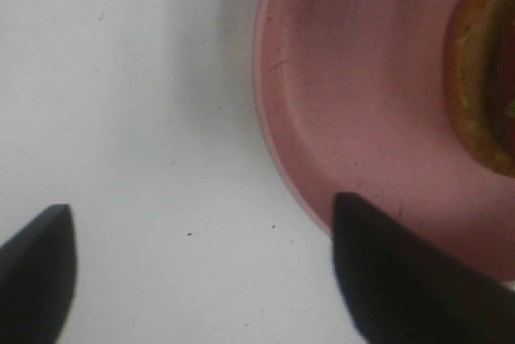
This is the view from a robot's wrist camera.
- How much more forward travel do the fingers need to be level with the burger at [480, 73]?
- 3.6 in
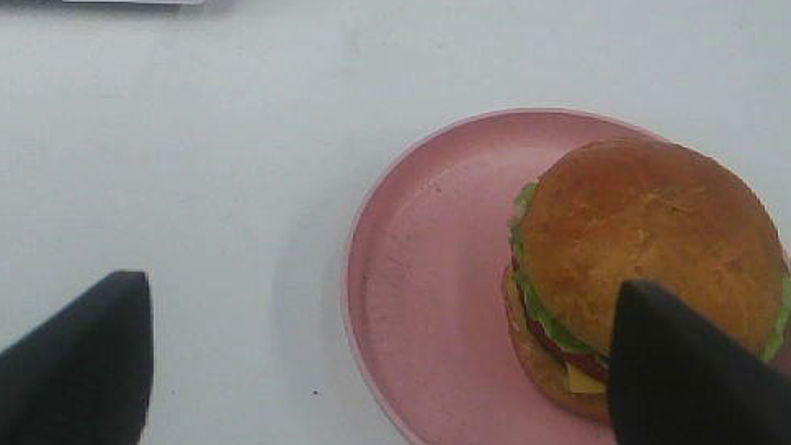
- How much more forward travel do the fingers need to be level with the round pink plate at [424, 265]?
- 9.7 in
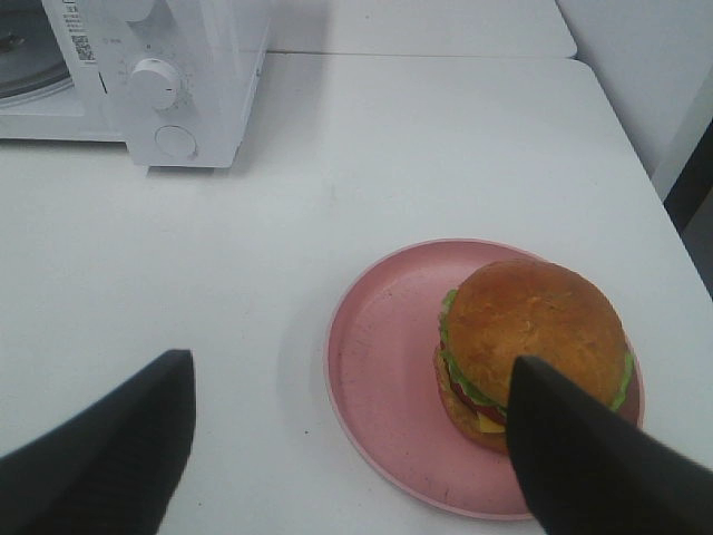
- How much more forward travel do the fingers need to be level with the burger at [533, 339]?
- 5.6 in
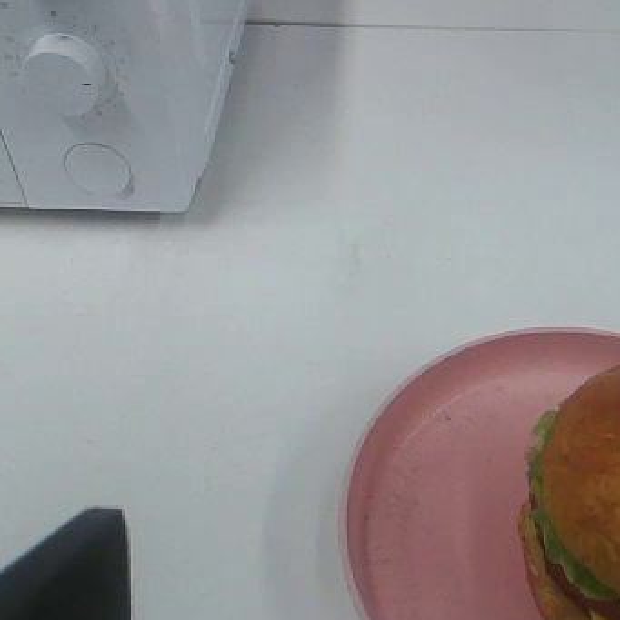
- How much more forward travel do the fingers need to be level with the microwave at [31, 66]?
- 14.1 in
